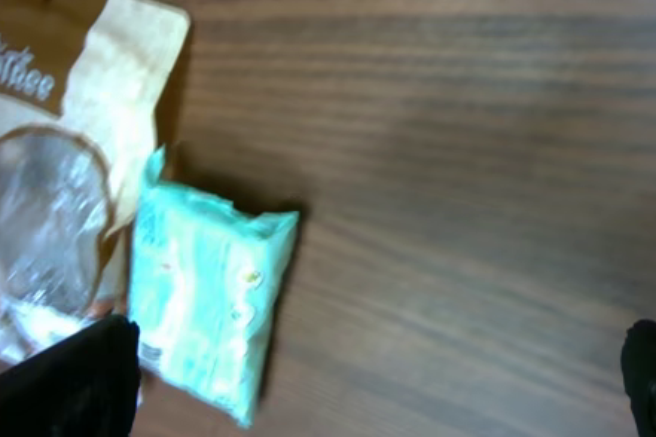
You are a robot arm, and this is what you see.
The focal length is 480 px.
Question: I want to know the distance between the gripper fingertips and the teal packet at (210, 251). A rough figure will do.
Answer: Around 5 inches to the teal packet at (210, 251).

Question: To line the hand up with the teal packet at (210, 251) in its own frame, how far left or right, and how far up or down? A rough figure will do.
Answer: Move 3 inches to the left and 2 inches down.

